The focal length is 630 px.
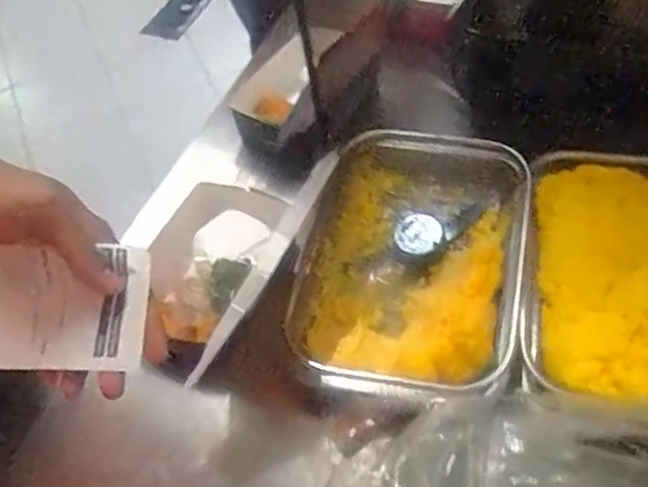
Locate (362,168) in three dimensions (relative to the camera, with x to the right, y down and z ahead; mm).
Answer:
(45, -84, 707)

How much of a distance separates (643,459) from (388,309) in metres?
0.282

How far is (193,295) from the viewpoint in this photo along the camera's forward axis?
67.7 cm

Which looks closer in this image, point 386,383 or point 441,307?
point 386,383

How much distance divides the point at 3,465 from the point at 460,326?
0.433 m

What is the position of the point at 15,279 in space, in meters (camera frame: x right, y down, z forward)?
(-0.186, 0.023, 0.415)

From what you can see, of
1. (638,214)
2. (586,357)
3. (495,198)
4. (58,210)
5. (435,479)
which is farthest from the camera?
(495,198)

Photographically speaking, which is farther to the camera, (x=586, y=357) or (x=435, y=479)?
(x=586, y=357)

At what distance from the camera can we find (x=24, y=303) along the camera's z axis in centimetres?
41.3

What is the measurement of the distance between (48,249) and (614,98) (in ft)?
2.137

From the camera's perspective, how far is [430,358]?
56.0cm

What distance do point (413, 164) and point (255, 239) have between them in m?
0.198

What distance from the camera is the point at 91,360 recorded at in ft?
1.293

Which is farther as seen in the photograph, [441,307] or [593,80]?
[593,80]

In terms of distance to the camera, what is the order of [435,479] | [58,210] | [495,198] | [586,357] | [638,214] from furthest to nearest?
[495,198], [638,214], [586,357], [435,479], [58,210]

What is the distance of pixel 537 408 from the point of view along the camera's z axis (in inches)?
19.96

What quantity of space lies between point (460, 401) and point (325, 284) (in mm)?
185

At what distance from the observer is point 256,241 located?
0.675m

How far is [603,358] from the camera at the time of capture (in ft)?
1.729

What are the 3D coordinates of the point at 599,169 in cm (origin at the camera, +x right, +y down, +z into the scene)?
(29.8, -8.1, 64.4)

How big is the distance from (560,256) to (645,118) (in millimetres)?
302

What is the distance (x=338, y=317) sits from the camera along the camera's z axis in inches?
24.78

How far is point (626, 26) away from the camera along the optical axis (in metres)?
0.654
